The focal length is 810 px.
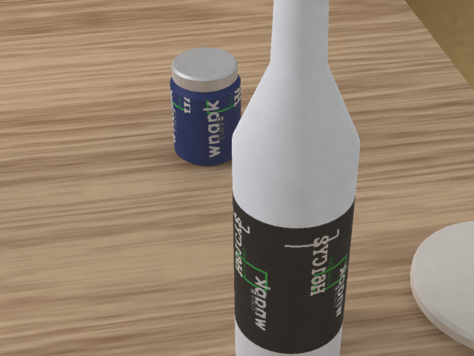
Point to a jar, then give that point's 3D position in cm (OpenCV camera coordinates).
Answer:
(204, 104), at (-2.9, -6.5, 72.6)

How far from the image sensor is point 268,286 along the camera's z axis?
1.663 feet

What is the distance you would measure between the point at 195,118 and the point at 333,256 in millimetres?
277

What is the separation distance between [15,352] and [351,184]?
0.287m

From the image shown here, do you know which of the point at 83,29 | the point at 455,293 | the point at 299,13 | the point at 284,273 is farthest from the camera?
the point at 83,29

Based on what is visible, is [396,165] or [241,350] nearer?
[241,350]

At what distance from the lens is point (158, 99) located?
872 mm

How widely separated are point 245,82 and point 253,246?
1.411ft

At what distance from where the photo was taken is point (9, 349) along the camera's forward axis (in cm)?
59.7

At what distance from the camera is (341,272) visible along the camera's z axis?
0.515m

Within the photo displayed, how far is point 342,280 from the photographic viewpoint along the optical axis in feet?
1.717

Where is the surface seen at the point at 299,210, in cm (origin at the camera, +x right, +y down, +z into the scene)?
(3.6, 1.8, 46.5)

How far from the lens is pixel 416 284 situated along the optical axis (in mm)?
628

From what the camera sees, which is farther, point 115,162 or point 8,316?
point 115,162

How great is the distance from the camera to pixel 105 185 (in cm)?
75.4

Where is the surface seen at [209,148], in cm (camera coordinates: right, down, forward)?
(-2.5, -2.7, 75.6)

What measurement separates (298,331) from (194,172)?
27.5 cm

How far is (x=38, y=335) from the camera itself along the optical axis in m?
0.608
